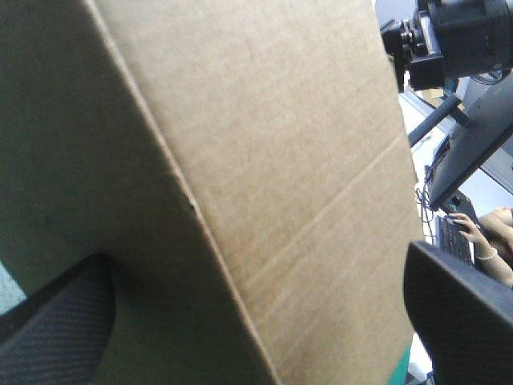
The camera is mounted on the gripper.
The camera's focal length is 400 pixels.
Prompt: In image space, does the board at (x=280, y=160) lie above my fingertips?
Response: Yes

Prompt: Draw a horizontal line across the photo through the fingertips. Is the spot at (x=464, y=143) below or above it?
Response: Above

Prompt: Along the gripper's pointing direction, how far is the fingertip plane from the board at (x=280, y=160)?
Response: Roughly 0.016 meters

